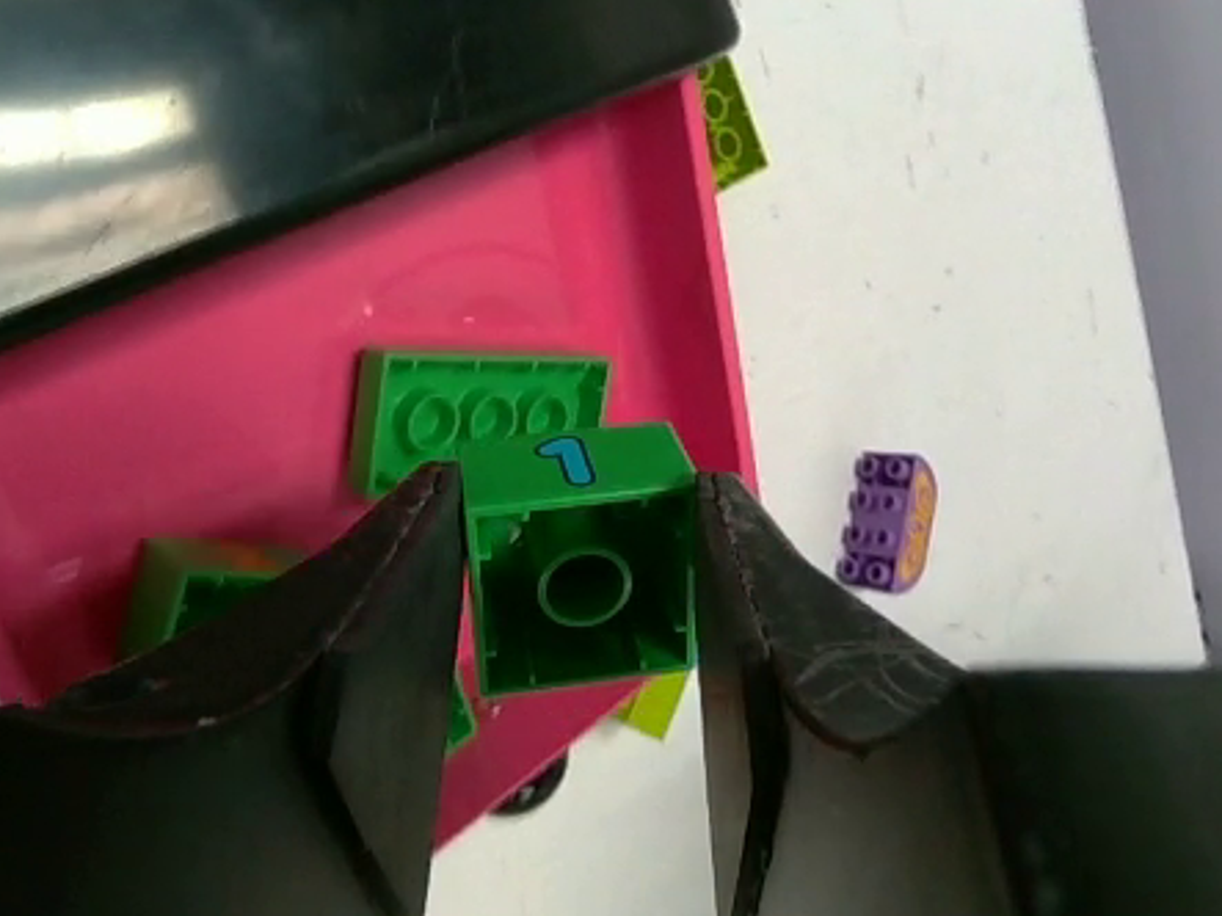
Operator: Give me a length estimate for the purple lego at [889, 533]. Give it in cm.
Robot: 6.1 centimetres.
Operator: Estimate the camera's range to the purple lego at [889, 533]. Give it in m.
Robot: 0.485 metres.
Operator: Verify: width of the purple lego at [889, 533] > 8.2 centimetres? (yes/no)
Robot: No.
